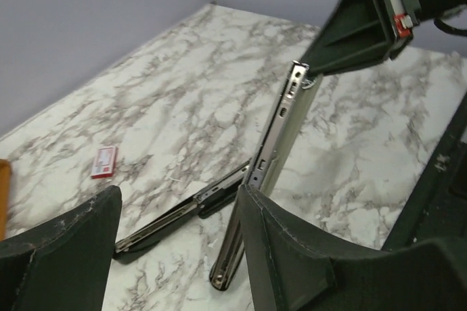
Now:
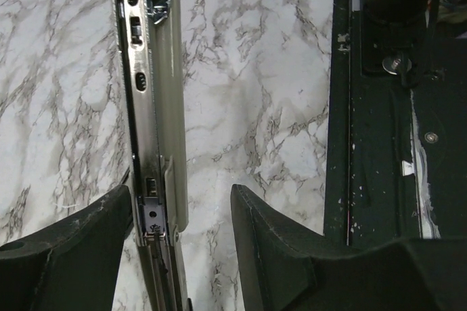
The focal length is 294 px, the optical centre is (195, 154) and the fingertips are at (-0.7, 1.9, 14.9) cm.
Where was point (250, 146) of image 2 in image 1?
[326, 200]
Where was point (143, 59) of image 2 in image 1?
[289, 102]
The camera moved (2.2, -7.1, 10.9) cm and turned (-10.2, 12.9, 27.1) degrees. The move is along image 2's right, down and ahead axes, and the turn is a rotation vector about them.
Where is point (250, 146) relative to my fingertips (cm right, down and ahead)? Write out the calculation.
Match in image 1: (326, 200)
Lens distortion: small
With the camera's turn undone = (326, 200) rotated by (10.2, -12.9, -27.1) degrees = (249, 102)
Shift in y = 102 - 146 = -44 px
Pixels from centre = 102 - 154 = -52 px
Depth = (focal length * move down - pixels from centre * move ahead) / shift = (294 * (-7.1) - (-52) * 10.9) / (-44) = (-2087.4 - (-566.8)) / (-44) = -1520.6 / (-44) = 34.6 cm
Right of the camera = (x - centre x) * depth / focal length = (250 - 195) * 34.6 / 294 = 6.5 cm
Down from the camera = (y - centre y) * depth / focal length = (146 - 154) * 34.6 / 294 = -0.9 cm
From the fingertips = (right, down, depth) - fingertips = (6.5, -0.9, 34.6) - (-0.7, 1.9, 14.9) = (7.2, -2.8, 19.7) cm
Between the fingers? no
